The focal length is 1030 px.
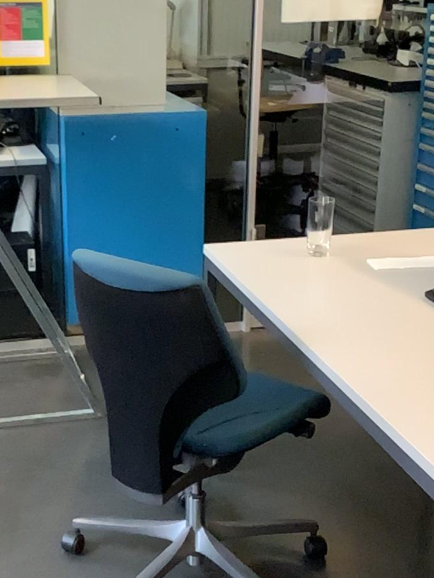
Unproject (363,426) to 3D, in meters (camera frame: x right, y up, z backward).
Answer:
(0.27, -0.25, -1.91)

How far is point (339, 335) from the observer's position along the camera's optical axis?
226 cm

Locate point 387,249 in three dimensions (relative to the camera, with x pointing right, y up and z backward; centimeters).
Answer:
(47, 11, -289)

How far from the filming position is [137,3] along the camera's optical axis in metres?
3.84

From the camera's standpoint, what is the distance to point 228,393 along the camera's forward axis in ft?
7.48

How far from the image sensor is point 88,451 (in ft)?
10.7

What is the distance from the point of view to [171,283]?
82.6 inches

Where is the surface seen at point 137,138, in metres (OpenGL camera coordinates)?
(-0.31, 0.58, -3.98)

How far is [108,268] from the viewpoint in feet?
6.85

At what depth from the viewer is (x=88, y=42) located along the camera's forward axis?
3.86 m

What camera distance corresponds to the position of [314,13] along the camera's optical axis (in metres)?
4.06

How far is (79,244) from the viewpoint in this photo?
4.03 meters
